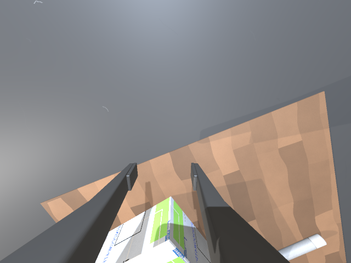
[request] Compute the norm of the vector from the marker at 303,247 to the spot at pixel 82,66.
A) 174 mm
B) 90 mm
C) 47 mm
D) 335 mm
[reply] D
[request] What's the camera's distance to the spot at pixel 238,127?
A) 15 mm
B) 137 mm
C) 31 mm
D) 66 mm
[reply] B
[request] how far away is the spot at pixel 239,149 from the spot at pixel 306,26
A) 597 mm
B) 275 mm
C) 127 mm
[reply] C
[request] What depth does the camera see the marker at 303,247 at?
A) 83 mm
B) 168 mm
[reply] B
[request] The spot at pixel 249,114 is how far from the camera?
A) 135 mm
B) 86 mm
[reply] A
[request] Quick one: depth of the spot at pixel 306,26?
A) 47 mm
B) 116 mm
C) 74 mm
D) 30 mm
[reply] B
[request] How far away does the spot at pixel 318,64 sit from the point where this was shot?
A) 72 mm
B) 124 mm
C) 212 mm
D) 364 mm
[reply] B
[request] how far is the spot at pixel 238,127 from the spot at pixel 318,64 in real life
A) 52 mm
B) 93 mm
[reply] B
